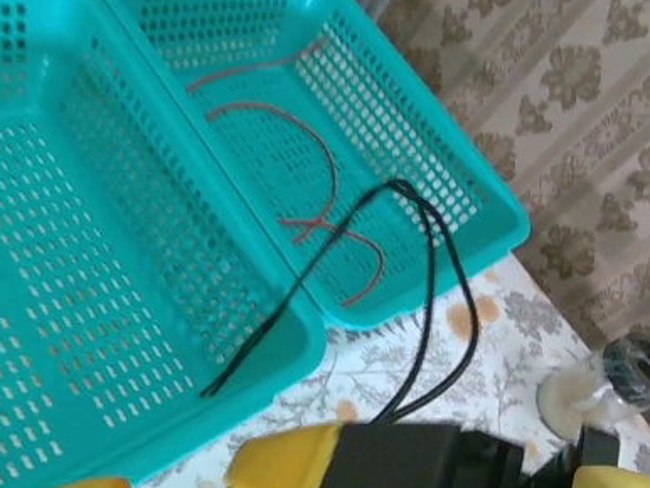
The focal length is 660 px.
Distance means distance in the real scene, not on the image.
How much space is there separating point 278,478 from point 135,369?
294mm

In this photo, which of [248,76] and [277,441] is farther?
[248,76]

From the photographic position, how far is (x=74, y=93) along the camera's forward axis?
52.0 cm

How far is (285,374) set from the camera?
385 millimetres

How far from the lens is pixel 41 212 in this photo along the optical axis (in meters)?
0.49

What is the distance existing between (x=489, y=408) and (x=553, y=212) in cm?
26.8

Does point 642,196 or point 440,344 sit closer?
point 440,344

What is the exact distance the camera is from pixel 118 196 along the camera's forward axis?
0.51 meters

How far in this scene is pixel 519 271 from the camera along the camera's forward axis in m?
0.71

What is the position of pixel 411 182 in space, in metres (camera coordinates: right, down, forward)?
(0.087, -0.061, 0.657)

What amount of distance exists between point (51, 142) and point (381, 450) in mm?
441

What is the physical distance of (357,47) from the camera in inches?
26.10

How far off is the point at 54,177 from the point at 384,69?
323mm

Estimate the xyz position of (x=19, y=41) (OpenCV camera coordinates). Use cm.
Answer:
(-23.0, -15.3, 50.2)

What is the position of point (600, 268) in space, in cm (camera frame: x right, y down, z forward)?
(30.7, 2.7, 72.3)

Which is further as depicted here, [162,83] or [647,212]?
[647,212]

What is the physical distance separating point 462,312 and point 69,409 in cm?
37.2

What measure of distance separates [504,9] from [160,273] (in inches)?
18.82

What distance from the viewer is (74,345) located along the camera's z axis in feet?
1.46

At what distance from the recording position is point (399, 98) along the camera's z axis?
644mm

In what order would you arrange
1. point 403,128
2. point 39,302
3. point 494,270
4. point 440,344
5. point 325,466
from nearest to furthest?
point 325,466 < point 39,302 < point 440,344 < point 403,128 < point 494,270

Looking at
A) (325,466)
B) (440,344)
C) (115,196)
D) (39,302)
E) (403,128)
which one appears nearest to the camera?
(325,466)

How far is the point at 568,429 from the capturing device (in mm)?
598
